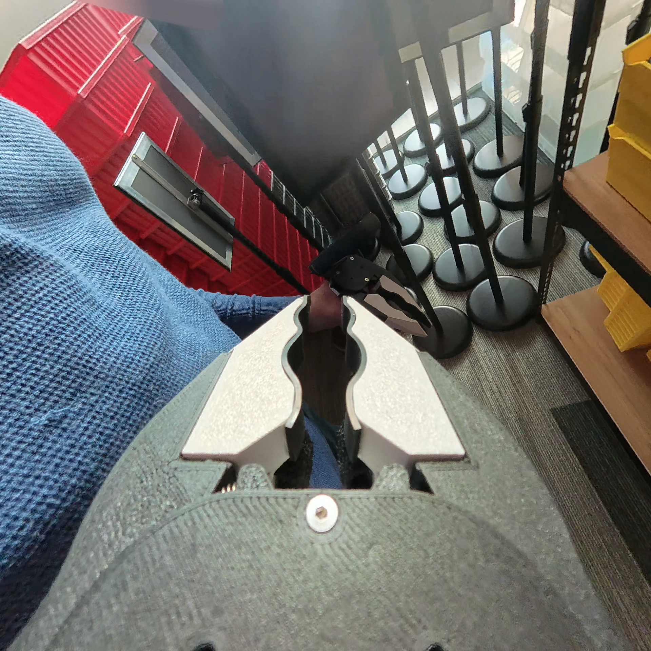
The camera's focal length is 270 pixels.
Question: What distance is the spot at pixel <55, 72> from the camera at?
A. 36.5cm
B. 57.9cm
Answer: B.

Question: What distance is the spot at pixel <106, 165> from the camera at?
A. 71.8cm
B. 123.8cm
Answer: A.

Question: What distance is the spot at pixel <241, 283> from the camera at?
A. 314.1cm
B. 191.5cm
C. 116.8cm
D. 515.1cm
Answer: C.

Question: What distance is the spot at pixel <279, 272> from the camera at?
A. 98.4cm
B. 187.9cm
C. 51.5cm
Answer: A.

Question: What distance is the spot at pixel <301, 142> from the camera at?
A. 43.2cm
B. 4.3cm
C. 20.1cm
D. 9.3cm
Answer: A.

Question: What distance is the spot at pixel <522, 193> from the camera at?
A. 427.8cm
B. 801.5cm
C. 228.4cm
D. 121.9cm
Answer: D.

